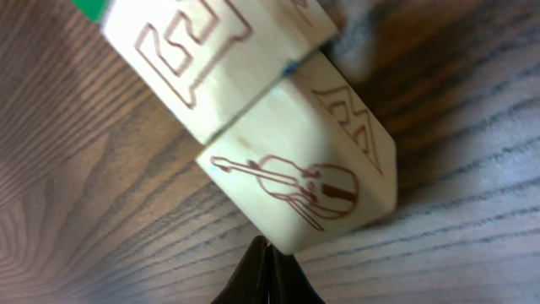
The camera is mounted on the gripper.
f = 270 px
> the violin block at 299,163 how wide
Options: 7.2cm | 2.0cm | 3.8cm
3.8cm
